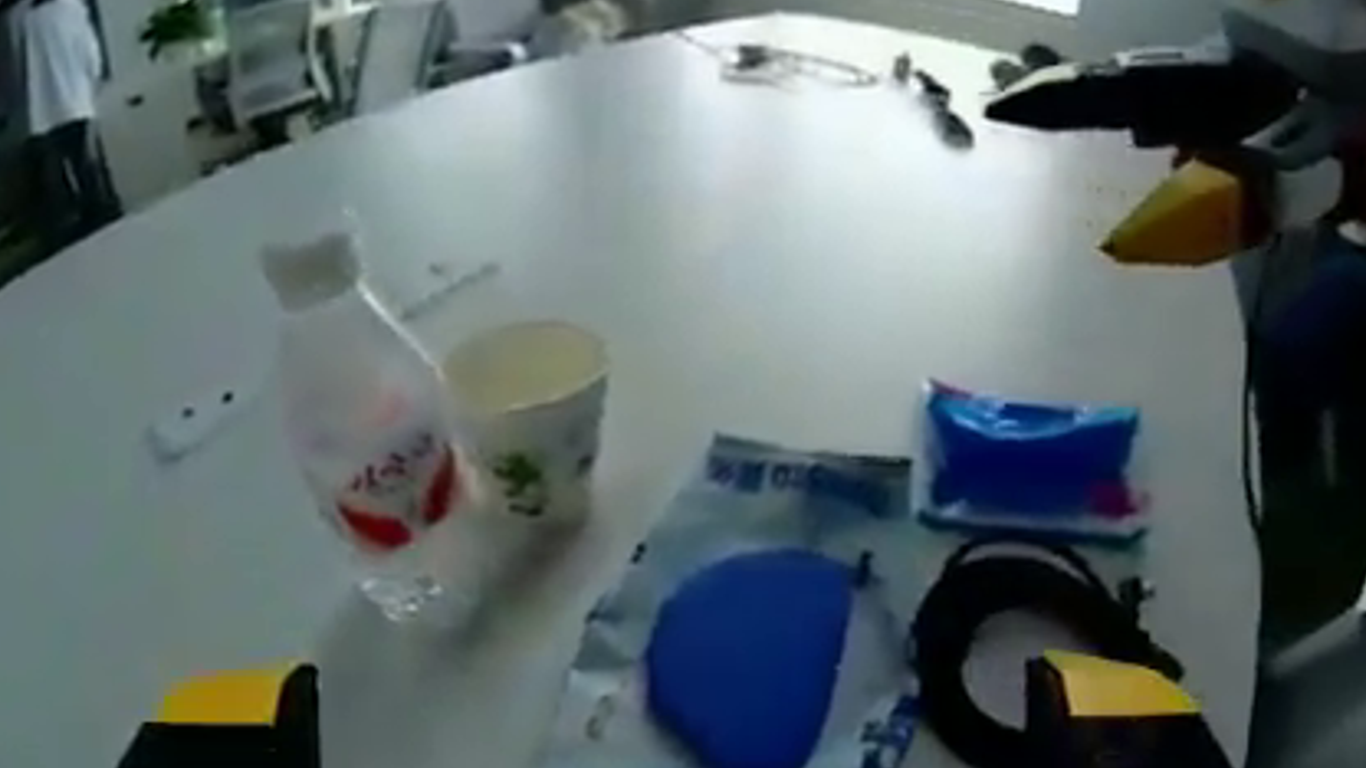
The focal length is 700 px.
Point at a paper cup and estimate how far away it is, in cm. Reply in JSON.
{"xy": [523, 379], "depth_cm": 31.2}
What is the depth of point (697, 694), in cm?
24.1
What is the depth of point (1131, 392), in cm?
39.3
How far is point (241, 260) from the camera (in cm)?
58.3
